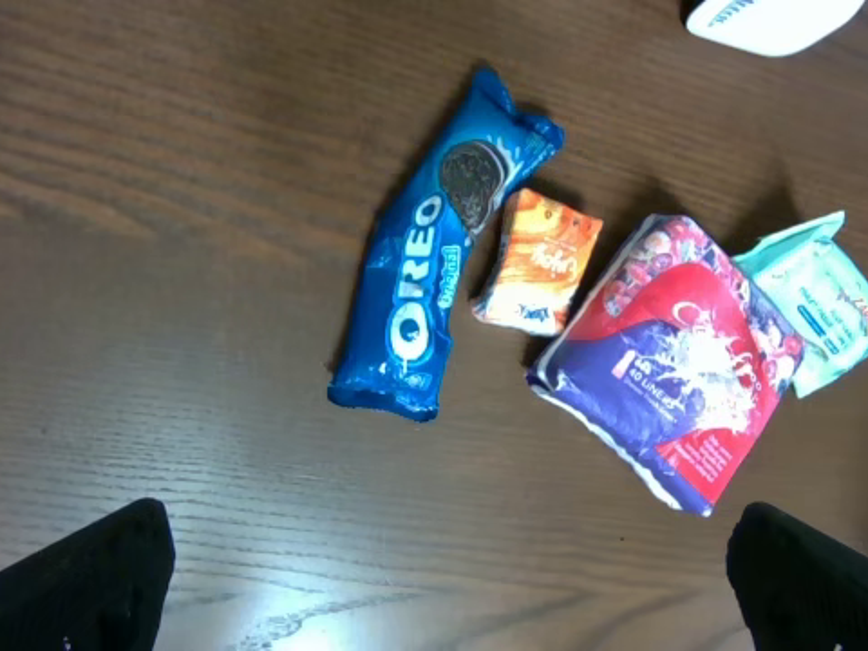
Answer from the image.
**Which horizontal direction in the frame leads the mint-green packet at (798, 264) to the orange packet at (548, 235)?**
left

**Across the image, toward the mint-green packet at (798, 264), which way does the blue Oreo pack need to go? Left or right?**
right

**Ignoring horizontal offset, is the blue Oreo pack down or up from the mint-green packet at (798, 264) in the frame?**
up

